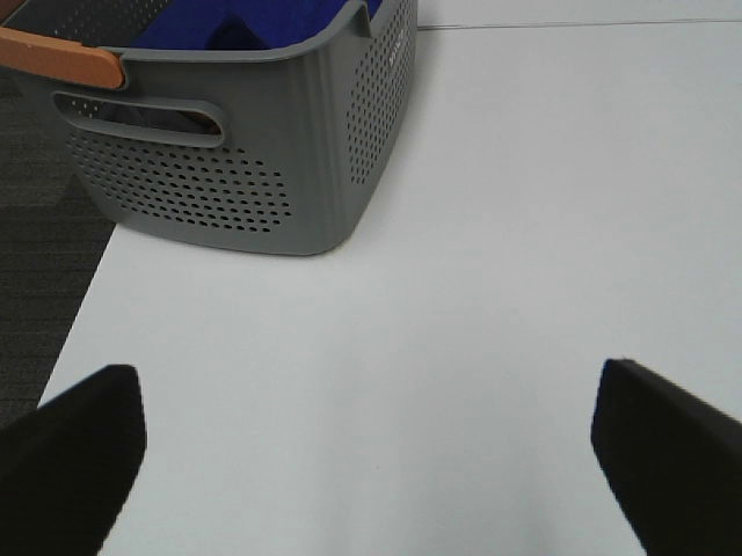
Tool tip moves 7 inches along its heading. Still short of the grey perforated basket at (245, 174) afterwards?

Yes.

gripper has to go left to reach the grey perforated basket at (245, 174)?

Yes.

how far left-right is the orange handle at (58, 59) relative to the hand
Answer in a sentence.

The lateral offset of the orange handle at (58, 59) from the gripper fingertips is 6.9 inches to the left.

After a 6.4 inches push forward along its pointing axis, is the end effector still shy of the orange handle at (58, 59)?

Yes.

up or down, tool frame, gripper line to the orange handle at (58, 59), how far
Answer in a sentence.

To line the gripper up with the orange handle at (58, 59) in its own frame, it must move 2.3 inches up.

